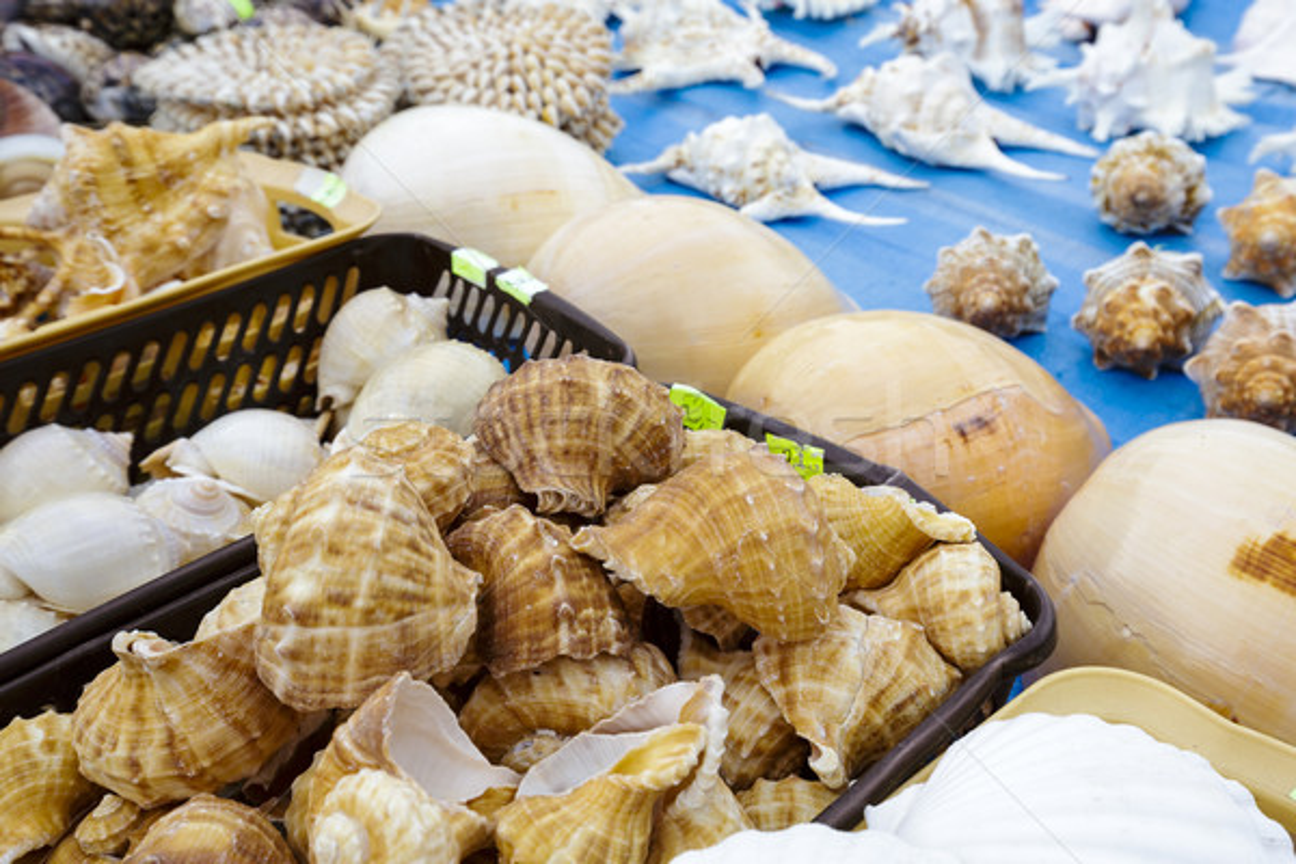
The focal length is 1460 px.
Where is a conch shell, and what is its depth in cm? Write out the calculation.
Position in the image: (579, 430)
Endpoints: (474, 424), (683, 439)
Size in the image = sqrt((683 - 474)^2 + (439 - 424)^2) = 210 px
Real size: about 7.1 cm
Depth = focal length * real size / size in the image = 1460 * 7.1 / 210 = 49.4 cm
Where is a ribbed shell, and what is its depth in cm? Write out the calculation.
Position in the image: (733, 545)
Endpoints: (577, 532), (849, 567)
Size in the image = sqrt((849 - 577)^2 + (567 - 532)^2) = 274 px
Real size: about 8.4 cm
Depth = focal length * real size / size in the image = 1460 * 8.4 / 274 = 44.8 cm
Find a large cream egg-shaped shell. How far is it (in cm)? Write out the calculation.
Position in the image: (480, 178)
Endpoints: (344, 165), (638, 193)
Size in the image = sqrt((638 - 344)^2 + (193 - 165)^2) = 295 px
Real size: about 15.0 cm
Depth = focal length * real size / size in the image = 1460 * 15.0 / 295 = 74.2 cm
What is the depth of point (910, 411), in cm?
56.5
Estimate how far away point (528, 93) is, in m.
0.873
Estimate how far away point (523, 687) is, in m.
0.448
